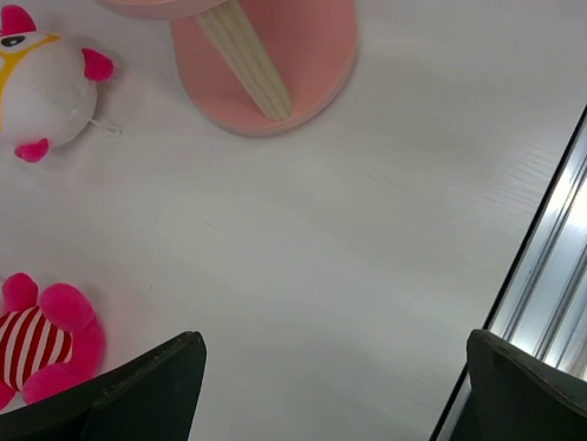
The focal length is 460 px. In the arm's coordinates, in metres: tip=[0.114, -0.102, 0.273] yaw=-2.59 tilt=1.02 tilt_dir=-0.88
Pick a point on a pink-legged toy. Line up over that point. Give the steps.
Pink-legged toy: pixel (15, 339)
Spot straight below the gripper: (406, 346)
Error right in the image ≈ -0.337 m
Error up in the image ≈ 0.005 m
Image right, in the arm's axes = (cos(yaw), sin(yaw)) = (cos(-2.59), sin(-2.59)) = (-0.852, -0.524)
Image up, in the arm's axes = (-sin(yaw), cos(yaw)) = (0.524, -0.852)
Move = error right · image right + error up · image up = -0.337 · (-0.852, -0.524) + 0.005 · (0.524, -0.852) = (0.290, 0.172) m
New position = tip + move = (0.114, -0.102) + (0.290, 0.172) = (0.404, 0.070) m
Length of the move = √(0.290² + 0.172²) = 0.337 m
Lined up before moving (within 0.02 m)? 0.337 ≥ 0.02, so no
